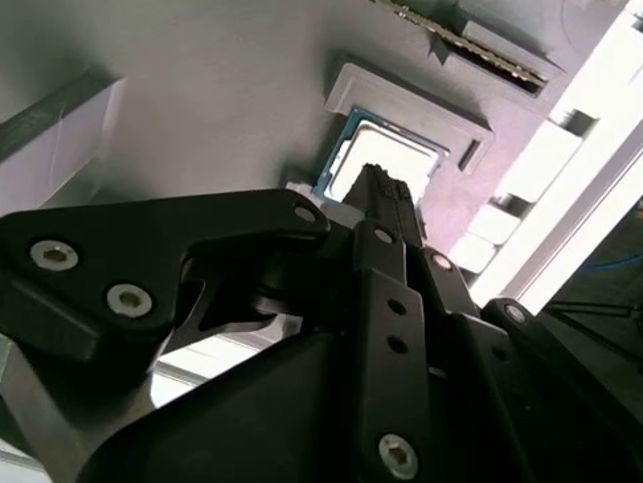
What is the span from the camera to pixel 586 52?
0.563 feet

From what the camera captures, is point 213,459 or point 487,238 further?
point 487,238

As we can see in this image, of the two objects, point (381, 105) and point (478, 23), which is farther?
point (381, 105)

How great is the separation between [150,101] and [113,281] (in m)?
0.131

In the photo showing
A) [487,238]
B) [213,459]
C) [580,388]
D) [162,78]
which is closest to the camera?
[213,459]

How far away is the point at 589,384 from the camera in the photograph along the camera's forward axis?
0.333 ft

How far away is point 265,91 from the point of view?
186 millimetres

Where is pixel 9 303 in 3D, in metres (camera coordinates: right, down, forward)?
(-0.042, 0.008, 0.072)

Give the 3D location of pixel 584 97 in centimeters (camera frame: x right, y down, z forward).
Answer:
(9.6, -5.3, 18.6)

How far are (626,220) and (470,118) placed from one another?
117.7 centimetres

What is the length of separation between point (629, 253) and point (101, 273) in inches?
53.58

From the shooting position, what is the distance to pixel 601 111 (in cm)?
18.9

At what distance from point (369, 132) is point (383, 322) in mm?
103

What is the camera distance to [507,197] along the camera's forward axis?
0.212 metres

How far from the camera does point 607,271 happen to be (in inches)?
48.82

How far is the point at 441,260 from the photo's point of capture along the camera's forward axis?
0.423 feet

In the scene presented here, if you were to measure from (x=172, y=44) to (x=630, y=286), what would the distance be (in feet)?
4.448

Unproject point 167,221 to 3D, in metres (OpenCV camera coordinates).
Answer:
(-0.027, -0.004, 0.094)

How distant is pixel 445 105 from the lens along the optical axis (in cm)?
17.8

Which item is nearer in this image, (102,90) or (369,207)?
(369,207)

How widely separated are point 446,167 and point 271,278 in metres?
0.109

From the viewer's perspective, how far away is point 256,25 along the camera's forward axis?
174 millimetres

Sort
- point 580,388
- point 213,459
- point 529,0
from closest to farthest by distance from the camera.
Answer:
point 213,459 → point 580,388 → point 529,0
